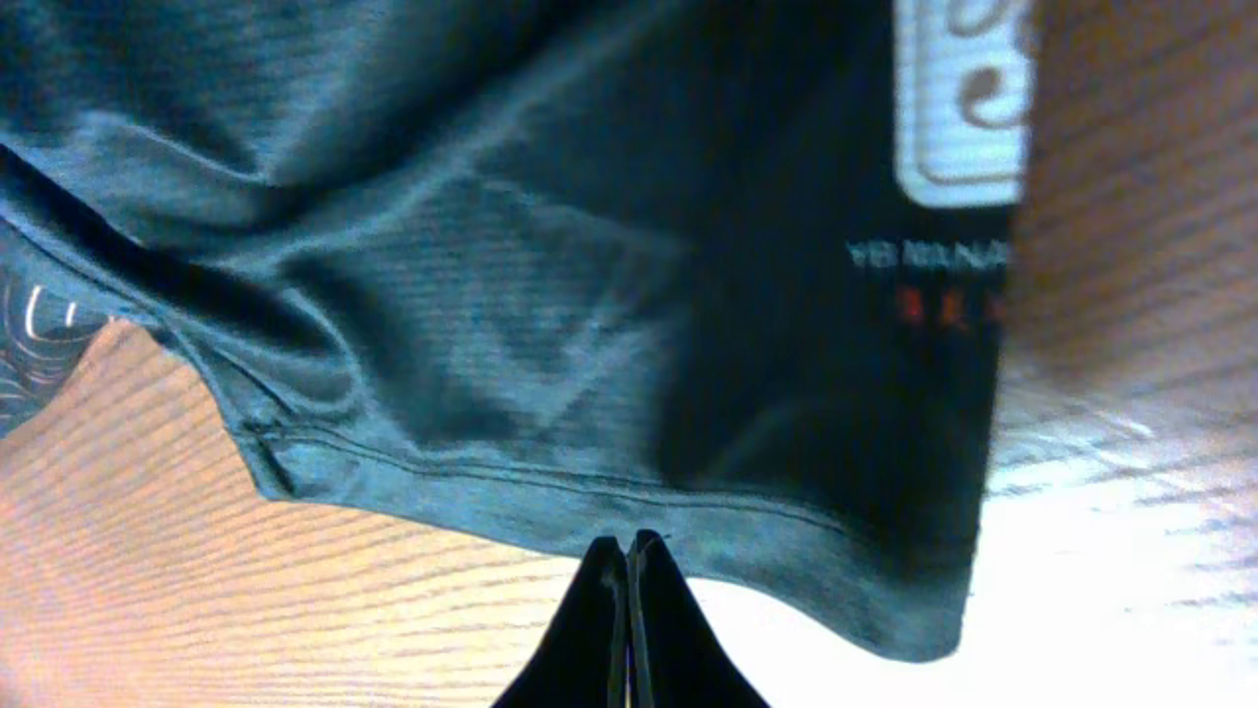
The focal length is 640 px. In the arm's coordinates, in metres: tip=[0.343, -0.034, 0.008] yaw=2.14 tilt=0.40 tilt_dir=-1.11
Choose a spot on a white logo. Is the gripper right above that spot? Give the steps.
White logo: pixel (966, 109)
Going straight down, the gripper lands at: (665, 512)
Gap right in the picture ≈ 0.035 m
Gap up in the picture ≈ 0.067 m
Picture right, in the arm's axes = (cos(yaw), sin(yaw)) = (cos(2.14), sin(2.14)) = (-0.539, 0.842)
Picture up, in the arm's axes = (-sin(yaw), cos(yaw)) = (-0.842, -0.539)
Move = gap right × picture right + gap up × picture up = 0.035 × (-0.539, 0.842) + 0.067 × (-0.842, -0.539) = (-0.075, -0.007) m
Target = tip + move = (0.343, -0.034) + (-0.075, -0.007) = (0.268, -0.041) m
Length of the move = √((-0.075)² + (-0.007)²) = 0.075 m
Lined up (within 0.02 m)? 0.075 ≥ 0.02, so no
